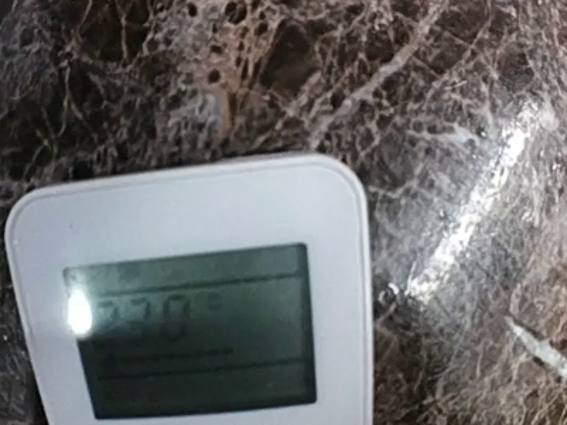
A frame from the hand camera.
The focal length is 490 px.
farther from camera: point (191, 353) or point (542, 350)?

point (542, 350)

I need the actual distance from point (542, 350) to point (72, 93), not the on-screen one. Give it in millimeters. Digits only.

108

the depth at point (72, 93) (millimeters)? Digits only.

78

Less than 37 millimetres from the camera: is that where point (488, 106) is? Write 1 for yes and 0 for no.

0

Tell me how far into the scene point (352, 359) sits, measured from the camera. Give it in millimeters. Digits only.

74

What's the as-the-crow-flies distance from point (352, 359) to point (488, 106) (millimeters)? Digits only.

53

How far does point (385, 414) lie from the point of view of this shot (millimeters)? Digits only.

92

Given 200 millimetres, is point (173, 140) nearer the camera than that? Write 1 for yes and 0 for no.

1

